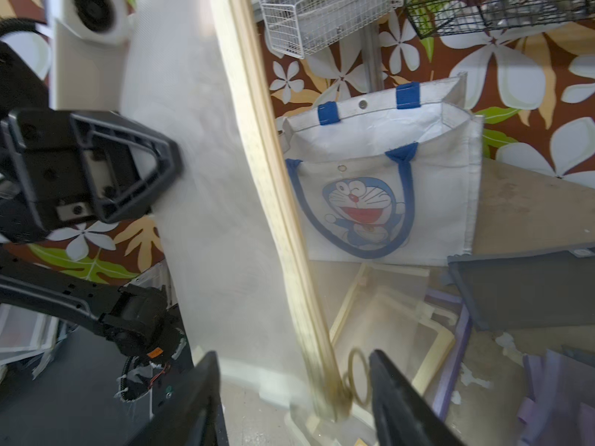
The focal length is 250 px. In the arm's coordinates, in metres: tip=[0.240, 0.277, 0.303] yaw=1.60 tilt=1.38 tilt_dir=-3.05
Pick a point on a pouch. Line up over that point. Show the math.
Pouch: at (215, 231)
Where the gripper would land: (306, 383)
Offset right in the picture ≈ -0.039 m
Offset up in the picture ≈ 0.064 m
Picture right, in the arm's axes = (cos(yaw), sin(yaw)) = (cos(1.60), sin(1.60)) = (-0.029, 1.000)
Picture up, in the arm's axes = (-sin(yaw), cos(yaw)) = (-1.000, -0.029)
Move = offset right · picture right + offset up · picture up = -0.039 · (-0.029, 1.000) + 0.064 · (-1.000, -0.029) = (-0.063, -0.041) m
Target = tip + move = (0.240, 0.277) + (-0.063, -0.041) = (0.177, 0.236) m
Distance to move = √((-0.063)² + (-0.041)²) = 0.075 m
Lined up before the move (within 0.02 m)? 0.075 ≥ 0.02, so no
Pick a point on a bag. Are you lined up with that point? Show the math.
Bag: at (382, 201)
Where the gripper would land: (306, 383)
Offset right in the picture ≈ 0.090 m
Offset up in the picture ≈ 0.268 m
Picture right, in the arm's axes = (cos(yaw), sin(yaw)) = (cos(1.60), sin(1.60)) = (-0.029, 1.000)
Picture up, in the arm's axes = (-sin(yaw), cos(yaw)) = (-1.000, -0.029)
Move = offset right · picture right + offset up · picture up = 0.090 · (-0.029, 1.000) + 0.268 · (-1.000, -0.029) = (-0.271, 0.082) m
Target = tip + move = (0.240, 0.277) + (-0.271, 0.082) = (-0.031, 0.359) m
Distance to move = √((-0.271)² + 0.082²) = 0.283 m
Lined up (within 0.02 m)? 0.283 ≥ 0.02, so no
